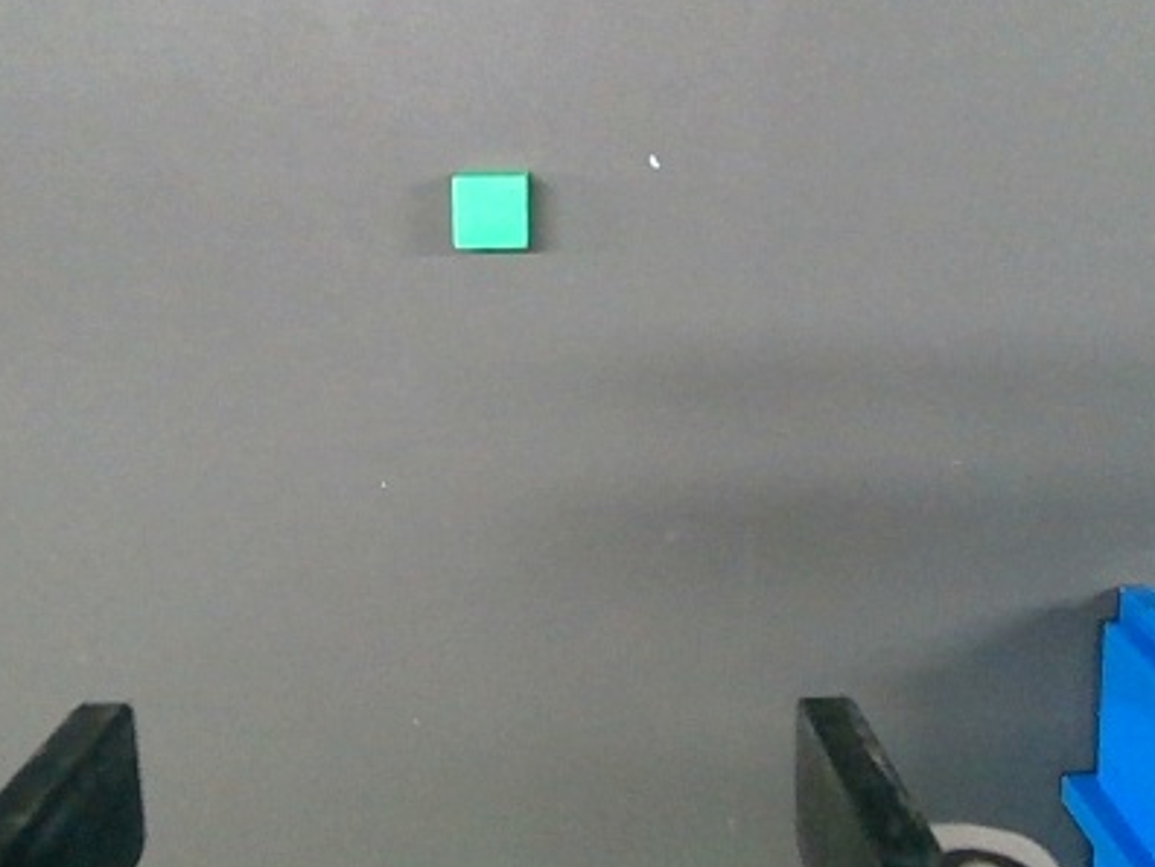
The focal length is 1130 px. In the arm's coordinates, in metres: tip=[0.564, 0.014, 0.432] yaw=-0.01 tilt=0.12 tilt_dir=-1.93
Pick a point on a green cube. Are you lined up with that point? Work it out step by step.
Green cube: at (491, 211)
Going straight down, the gripper lands at: (557, 301)
Error right in the picture ~ -0.030 m
Error up in the picture ~ 0.050 m
Picture right, in the arm's axes = (cos(yaw), sin(yaw)) = (cos(-0.01), sin(-0.01)) = (1.000, -0.010)
Picture up, in the arm's axes = (-sin(yaw), cos(yaw)) = (0.010, 1.000)
Move = error right * picture right + error up * picture up = -0.030 * (1.000, -0.010) + 0.050 * (0.010, 1.000) = (-0.029, 0.050) m
New position = tip + move = (0.564, 0.014) + (-0.029, 0.050) = (0.535, 0.064) m
Distance to move = sqrt((-0.029)**2 + 0.050**2) = 0.058 m
Lined up (within 0.02 m)? 0.058 >= 0.02, so no
